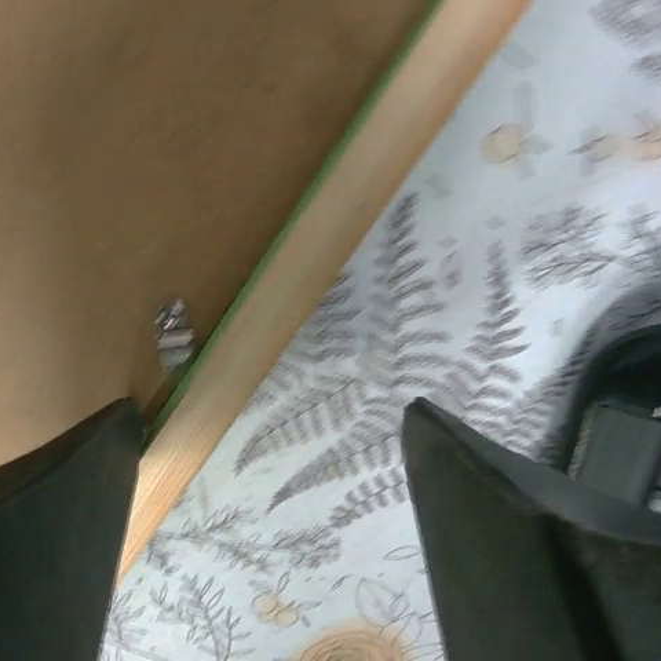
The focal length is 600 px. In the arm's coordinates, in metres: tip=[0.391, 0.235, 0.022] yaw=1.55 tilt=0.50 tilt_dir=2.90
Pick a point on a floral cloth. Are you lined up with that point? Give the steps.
Floral cloth: pixel (596, 212)
Spot straight below the gripper: (262, 377)
Offset right in the image ≈ 0.091 m
Offset up in the image ≈ 0.044 m
Image right, in the arm's axes = (cos(yaw), sin(yaw)) = (cos(1.55), sin(1.55)) = (0.021, 1.000)
Image up, in the arm's axes = (-sin(yaw), cos(yaw)) = (-1.000, 0.021)
Move = offset right · image right + offset up · image up = 0.091 · (0.021, 1.000) + 0.044 · (-1.000, 0.021) = (-0.042, 0.092) m
Target = tip + move = (0.391, 0.235) + (-0.042, 0.092) = (0.349, 0.327) m
Length of the move = √((-0.042)² + 0.092²) = 0.101 m
Lined up (within 0.02 m)? 0.101 ≥ 0.02, so no
